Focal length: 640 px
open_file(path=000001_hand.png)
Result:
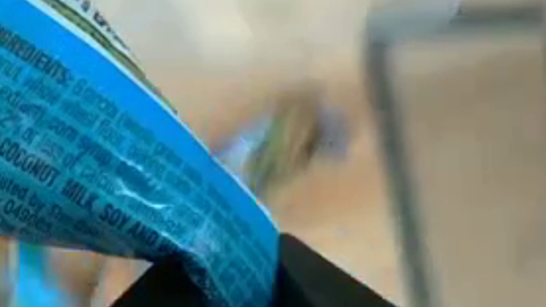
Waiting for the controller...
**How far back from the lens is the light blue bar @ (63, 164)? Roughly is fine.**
75 mm

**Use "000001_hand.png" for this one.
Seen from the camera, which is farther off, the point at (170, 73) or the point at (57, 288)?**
the point at (170, 73)

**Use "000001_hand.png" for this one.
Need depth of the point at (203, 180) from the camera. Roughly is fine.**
85 mm

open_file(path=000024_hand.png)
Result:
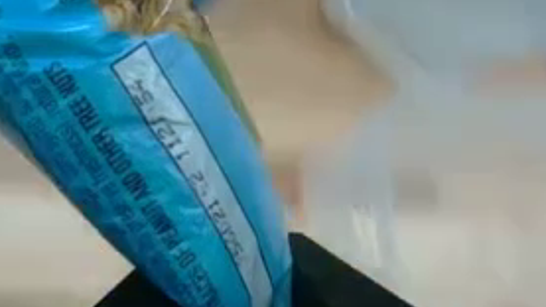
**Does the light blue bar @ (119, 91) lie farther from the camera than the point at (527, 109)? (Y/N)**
N

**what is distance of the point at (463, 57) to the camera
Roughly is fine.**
354 mm

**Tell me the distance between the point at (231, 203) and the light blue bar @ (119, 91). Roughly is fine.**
21 mm

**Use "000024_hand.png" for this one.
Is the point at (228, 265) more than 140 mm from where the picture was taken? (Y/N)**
N

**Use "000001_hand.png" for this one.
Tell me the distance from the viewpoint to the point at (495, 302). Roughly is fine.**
505 mm

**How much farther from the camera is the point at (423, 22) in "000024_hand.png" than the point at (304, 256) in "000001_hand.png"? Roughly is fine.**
245 mm

